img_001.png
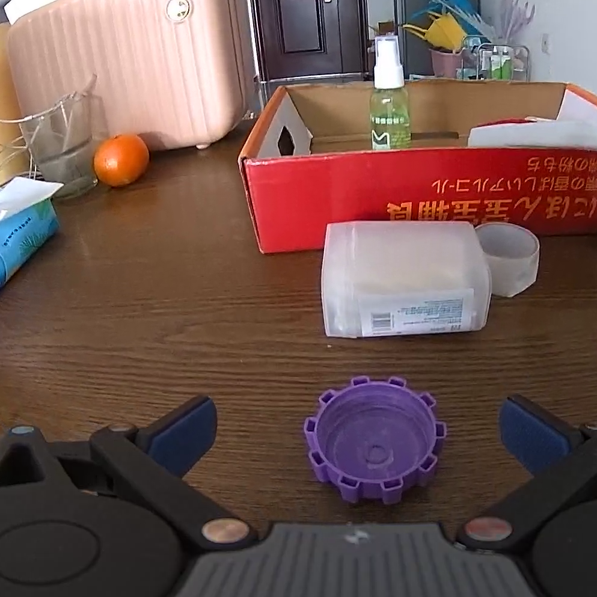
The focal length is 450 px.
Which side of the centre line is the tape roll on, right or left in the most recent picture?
right
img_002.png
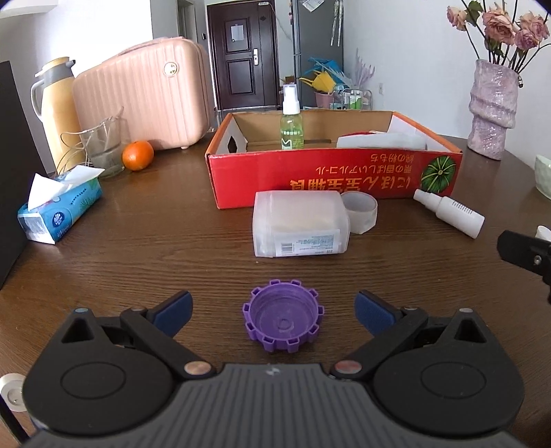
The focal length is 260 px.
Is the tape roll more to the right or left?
right
